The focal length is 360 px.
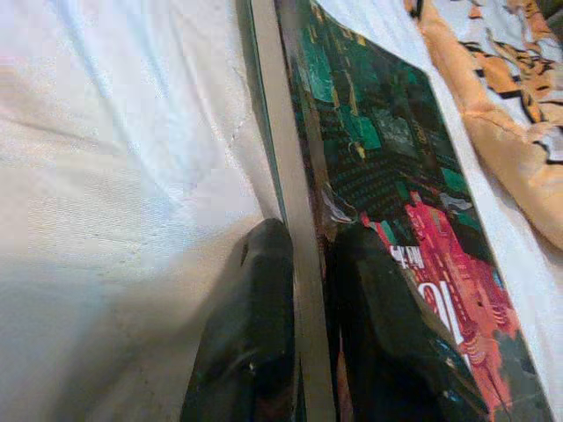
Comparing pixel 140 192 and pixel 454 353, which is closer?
pixel 454 353

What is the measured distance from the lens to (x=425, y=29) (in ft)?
0.899

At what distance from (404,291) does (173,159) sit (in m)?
0.070

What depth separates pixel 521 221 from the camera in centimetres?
22.7

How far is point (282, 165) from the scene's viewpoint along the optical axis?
0.368 ft

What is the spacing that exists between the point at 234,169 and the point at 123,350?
58mm

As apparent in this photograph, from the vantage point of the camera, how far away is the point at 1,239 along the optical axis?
0.224ft

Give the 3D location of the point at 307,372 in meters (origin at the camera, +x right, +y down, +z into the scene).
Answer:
(0.005, 0.038, 0.086)

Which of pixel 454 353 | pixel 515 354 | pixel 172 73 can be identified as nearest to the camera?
pixel 454 353

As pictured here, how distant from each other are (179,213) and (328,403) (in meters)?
0.060

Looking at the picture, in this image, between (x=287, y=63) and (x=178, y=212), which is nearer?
(x=178, y=212)

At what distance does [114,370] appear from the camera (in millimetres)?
76

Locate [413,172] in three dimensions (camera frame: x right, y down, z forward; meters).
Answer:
(0.056, -0.017, 0.156)

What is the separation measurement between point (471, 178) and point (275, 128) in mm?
138

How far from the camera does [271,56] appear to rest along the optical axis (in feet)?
0.411

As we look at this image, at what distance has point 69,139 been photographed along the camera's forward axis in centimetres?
8.3

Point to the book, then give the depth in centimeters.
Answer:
[387,167], 14.4 centimeters

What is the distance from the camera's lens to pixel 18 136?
0.250 ft
